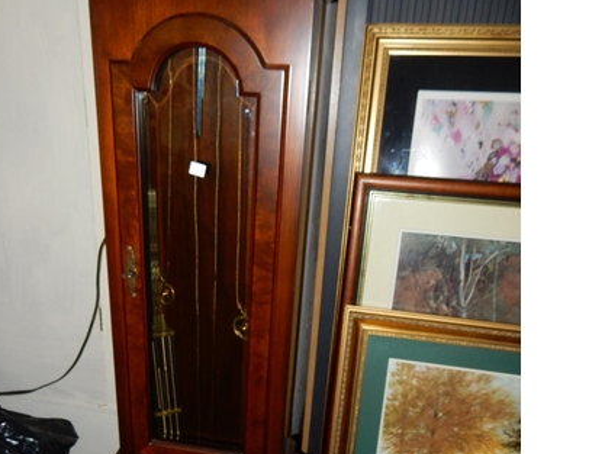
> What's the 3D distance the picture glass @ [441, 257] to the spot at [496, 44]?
The picture glass @ [441, 257] and the spot at [496, 44] are 1.3 ft apart.
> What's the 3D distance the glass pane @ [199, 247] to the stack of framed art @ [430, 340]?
The glass pane @ [199, 247] and the stack of framed art @ [430, 340] are 1.7 ft apart.
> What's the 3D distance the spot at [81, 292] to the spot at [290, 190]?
The spot at [81, 292] and the spot at [290, 190] are 2.5 ft apart.
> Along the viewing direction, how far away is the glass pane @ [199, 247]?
Judging by eye, the glass pane @ [199, 247] is 3.6 ft from the camera.
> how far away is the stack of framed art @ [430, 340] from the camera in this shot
The depth of the stack of framed art @ [430, 340] is 4.1 ft.
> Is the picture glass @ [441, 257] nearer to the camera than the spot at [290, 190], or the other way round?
Between the spot at [290, 190] and the picture glass @ [441, 257], the one that comes first in depth is the spot at [290, 190].
